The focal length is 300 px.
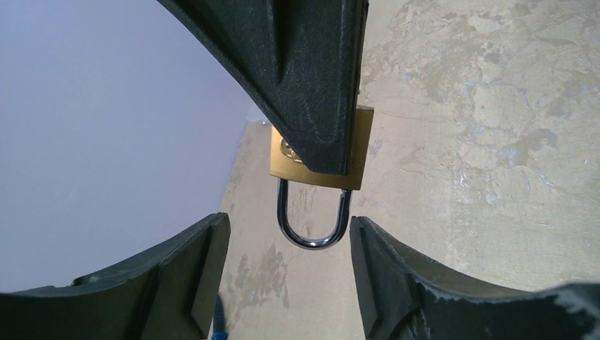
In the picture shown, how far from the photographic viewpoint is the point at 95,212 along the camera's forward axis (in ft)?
1.909

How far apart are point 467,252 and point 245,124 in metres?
0.670

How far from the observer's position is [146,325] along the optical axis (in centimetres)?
7.1

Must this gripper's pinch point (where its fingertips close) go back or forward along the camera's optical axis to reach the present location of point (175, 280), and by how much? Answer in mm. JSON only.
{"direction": "back", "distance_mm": 62}

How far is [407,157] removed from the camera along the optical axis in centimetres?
37.0

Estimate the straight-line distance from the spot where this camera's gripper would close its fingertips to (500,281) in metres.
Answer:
0.205

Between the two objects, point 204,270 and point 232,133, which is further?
point 232,133

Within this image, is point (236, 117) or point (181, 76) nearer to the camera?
point (181, 76)

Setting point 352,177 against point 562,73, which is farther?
point 562,73

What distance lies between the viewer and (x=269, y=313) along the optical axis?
1.452 ft

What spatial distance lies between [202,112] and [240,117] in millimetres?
105

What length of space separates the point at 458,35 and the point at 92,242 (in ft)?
2.296

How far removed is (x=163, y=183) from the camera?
2.202 feet

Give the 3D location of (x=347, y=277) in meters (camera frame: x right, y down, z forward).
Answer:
(0.051, 0.125, 0.365)

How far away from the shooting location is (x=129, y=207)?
2.037 ft

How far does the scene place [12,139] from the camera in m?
0.522

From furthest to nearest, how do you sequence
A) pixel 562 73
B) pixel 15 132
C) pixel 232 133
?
pixel 232 133 → pixel 15 132 → pixel 562 73

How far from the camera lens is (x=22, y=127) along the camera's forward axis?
1.749ft

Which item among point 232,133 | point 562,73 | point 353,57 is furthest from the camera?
point 232,133

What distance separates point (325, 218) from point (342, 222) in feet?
1.014

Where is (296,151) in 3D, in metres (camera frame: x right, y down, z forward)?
(-0.003, -0.007, 0.106)

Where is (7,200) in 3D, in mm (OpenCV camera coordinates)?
(-500, 47, 506)

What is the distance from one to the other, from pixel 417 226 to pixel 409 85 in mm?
203

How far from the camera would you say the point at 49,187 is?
1.786 ft

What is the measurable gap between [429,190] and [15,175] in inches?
26.03

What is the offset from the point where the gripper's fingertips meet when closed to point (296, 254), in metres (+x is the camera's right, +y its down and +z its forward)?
(-0.005, 0.097, 0.302)

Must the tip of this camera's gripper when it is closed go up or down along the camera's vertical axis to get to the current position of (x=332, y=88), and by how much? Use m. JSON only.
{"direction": "up", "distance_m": 0.050}
